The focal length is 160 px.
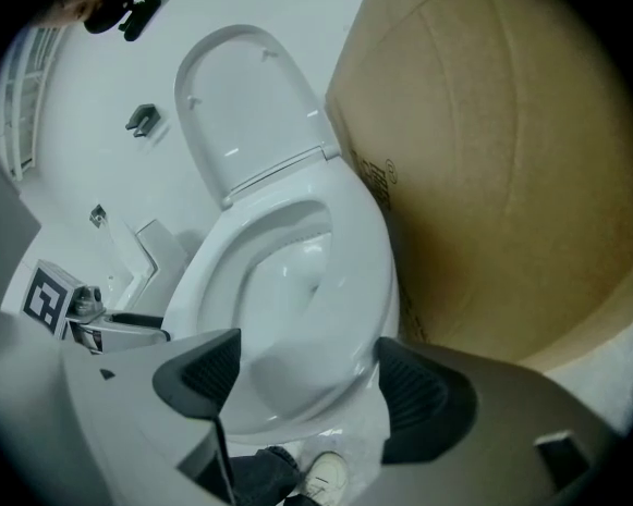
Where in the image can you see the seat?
[363, 273]

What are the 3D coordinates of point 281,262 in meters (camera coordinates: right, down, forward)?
(-0.097, 0.027, 0.449)

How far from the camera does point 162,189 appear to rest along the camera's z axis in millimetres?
715

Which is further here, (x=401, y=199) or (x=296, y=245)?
(x=296, y=245)

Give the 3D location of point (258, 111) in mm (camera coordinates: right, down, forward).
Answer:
(-153, -386, 351)

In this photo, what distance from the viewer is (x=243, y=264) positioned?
37.3 cm

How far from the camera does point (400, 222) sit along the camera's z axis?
218 millimetres

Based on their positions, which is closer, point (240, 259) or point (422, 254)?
point (422, 254)

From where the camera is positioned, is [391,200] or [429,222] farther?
[391,200]

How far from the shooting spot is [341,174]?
286mm

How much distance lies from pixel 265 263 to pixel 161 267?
729 mm

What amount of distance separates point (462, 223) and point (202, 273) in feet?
1.103

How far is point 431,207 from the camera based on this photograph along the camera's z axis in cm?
12.7

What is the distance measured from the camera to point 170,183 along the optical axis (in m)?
0.696

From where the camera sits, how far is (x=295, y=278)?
0.448m

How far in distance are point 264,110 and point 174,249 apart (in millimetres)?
887

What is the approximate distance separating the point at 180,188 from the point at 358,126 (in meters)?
0.973

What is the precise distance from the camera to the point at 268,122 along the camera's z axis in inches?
14.48
